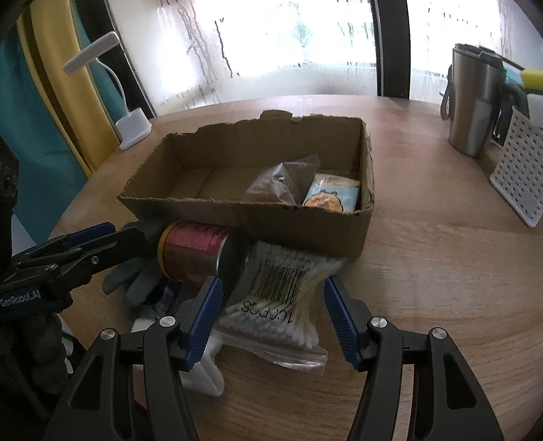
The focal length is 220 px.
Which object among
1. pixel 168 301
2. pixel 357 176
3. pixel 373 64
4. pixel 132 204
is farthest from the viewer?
pixel 373 64

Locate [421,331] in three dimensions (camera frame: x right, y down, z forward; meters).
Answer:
(0.114, 0.084, 0.120)

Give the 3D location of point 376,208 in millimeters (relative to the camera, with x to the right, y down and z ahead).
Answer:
(106, -13, 202)

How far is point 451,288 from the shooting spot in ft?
0.43

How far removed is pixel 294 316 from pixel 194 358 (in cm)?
7.4

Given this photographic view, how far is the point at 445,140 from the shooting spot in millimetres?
246

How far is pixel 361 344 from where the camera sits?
6.5cm

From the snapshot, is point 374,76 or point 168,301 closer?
point 168,301

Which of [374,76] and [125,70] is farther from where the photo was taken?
[125,70]

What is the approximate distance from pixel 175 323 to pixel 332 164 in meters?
0.22

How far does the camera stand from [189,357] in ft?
0.20

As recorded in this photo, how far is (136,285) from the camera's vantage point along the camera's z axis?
0.540ft

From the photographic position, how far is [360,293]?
0.507 ft

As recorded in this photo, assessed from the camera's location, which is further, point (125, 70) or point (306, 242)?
point (125, 70)

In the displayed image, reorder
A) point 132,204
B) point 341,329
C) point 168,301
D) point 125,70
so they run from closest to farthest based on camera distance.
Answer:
point 341,329 < point 168,301 < point 132,204 < point 125,70

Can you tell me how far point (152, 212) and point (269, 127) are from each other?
15.3cm

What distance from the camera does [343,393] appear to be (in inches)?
4.32

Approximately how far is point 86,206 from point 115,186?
98 millimetres

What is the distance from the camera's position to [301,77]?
1.503 feet

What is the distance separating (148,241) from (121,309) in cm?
9.8

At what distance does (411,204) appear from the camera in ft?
0.63

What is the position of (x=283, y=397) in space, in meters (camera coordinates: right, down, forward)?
(0.009, 0.126, 0.117)

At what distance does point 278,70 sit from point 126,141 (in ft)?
1.50
